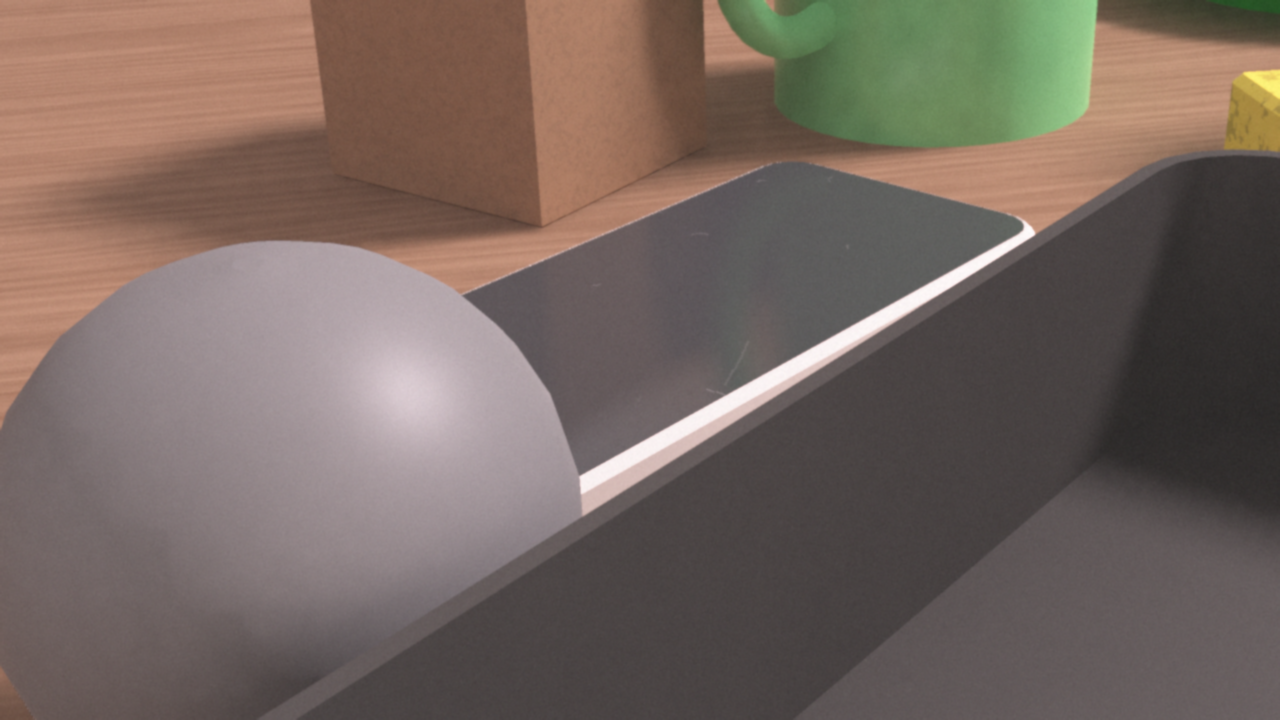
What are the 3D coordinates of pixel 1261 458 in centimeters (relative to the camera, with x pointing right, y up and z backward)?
(9.6, -1.5, -25.3)

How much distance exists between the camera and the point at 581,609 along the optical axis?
6.39 inches

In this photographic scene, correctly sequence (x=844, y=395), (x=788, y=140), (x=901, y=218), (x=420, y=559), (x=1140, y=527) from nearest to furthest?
(x=420, y=559)
(x=844, y=395)
(x=1140, y=527)
(x=901, y=218)
(x=788, y=140)

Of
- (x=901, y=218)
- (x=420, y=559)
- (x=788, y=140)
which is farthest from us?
(x=788, y=140)

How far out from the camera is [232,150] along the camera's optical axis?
41.6 cm

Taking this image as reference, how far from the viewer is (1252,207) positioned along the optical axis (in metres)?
0.250

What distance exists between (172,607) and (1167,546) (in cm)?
14.2

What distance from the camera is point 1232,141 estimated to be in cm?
35.0

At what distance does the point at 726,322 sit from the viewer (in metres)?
0.293

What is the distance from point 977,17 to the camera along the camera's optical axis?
15.03 inches

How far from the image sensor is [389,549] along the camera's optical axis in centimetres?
15.8

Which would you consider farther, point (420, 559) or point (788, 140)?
point (788, 140)

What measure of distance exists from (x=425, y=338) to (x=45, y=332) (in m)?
0.178

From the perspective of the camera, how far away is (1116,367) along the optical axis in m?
0.250

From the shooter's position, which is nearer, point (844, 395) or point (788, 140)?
point (844, 395)

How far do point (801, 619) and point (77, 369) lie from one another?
87mm

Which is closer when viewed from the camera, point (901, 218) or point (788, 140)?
point (901, 218)

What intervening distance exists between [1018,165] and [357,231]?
0.153m

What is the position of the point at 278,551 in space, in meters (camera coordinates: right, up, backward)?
(-0.034, -0.018, -0.155)

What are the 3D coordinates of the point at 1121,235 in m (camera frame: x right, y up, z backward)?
(0.070, 0.018, -0.238)

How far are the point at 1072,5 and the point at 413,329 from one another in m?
0.268

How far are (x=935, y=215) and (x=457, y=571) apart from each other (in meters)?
0.196

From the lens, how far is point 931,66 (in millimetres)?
387
